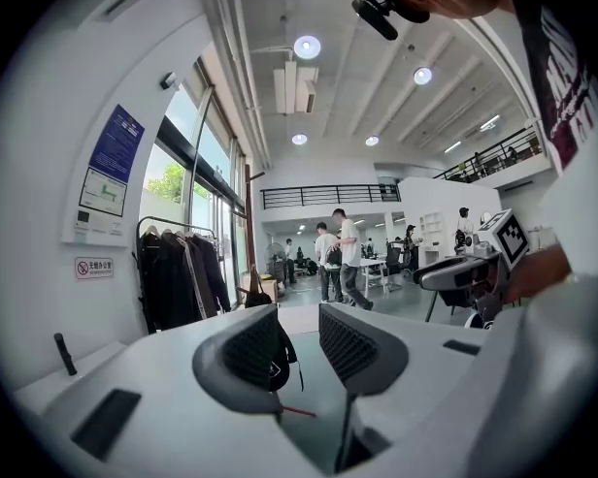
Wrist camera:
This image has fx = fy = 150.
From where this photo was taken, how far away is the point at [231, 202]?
3.19 metres

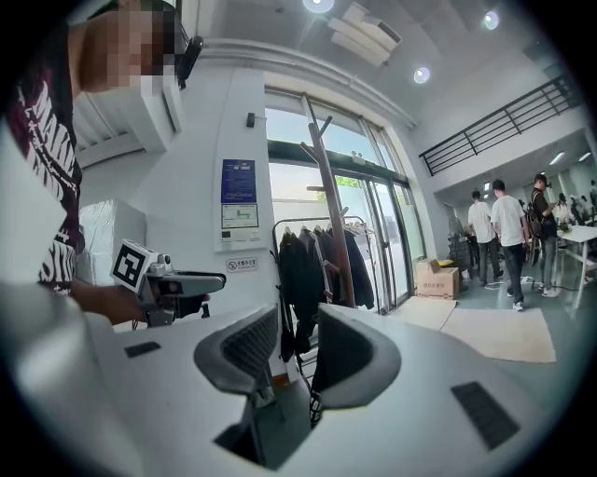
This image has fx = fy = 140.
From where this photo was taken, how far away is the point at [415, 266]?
2.39 metres

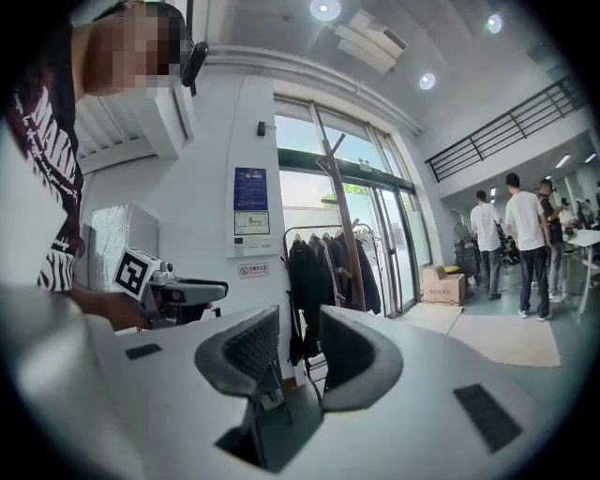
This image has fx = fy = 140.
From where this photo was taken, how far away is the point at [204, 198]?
1.08 metres

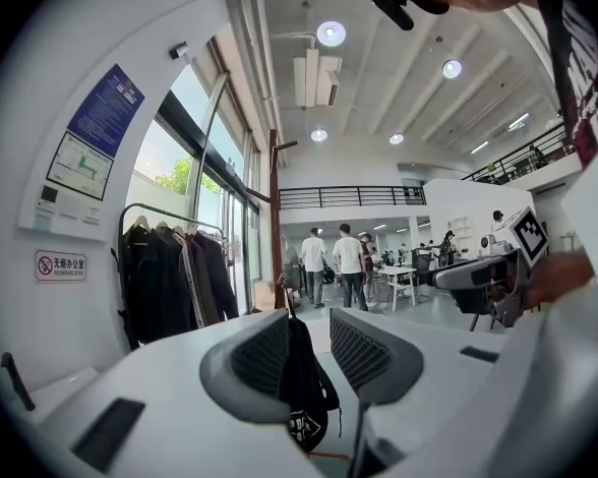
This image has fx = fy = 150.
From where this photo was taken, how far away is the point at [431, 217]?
4.61 metres

